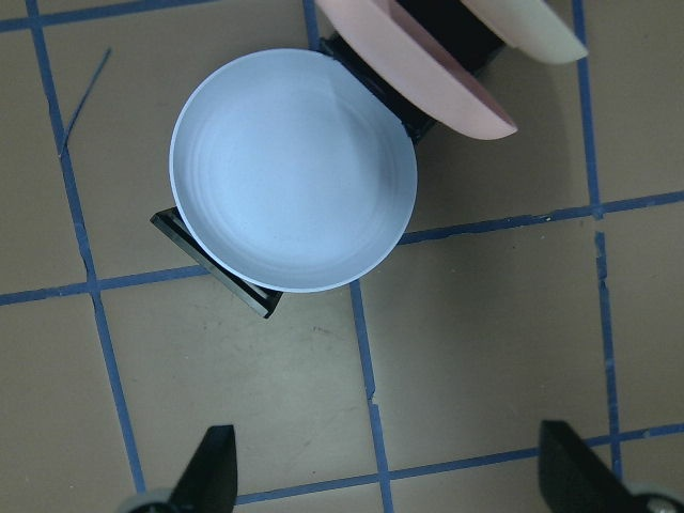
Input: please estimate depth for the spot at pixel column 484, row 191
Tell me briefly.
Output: Close to 472 mm.
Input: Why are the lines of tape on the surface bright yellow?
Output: They're not yellow; they're blue.
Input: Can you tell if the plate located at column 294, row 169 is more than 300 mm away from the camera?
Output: yes
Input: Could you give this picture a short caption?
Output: Dishes in a rack on a taped grid
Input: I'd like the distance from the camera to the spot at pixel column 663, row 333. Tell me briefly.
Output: Roughly 499 mm from the viewpoint.
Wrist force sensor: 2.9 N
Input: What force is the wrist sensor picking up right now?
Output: 2.9 N
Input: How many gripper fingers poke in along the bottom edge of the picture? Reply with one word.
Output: Two
